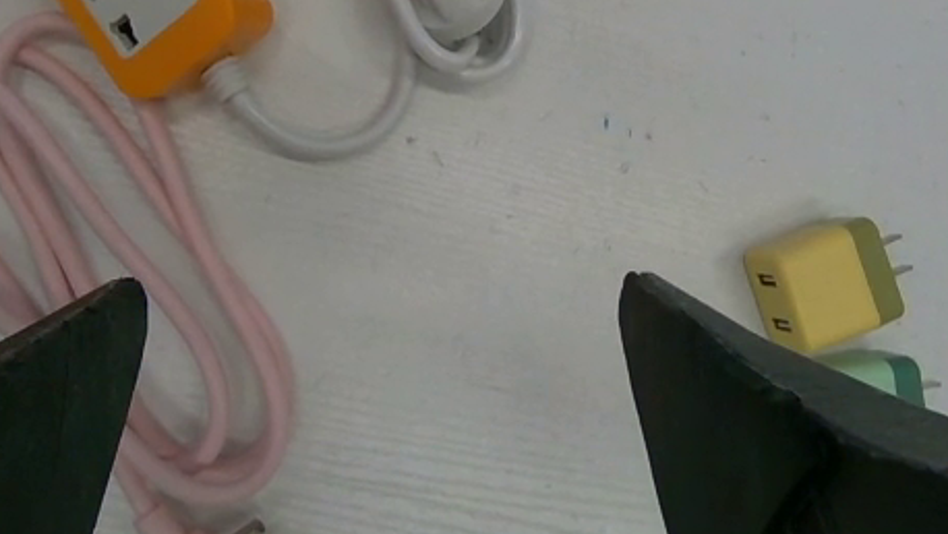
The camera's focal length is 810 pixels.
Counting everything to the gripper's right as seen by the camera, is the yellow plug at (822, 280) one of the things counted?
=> Yes.
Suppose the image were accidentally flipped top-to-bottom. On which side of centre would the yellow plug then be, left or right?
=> Right.
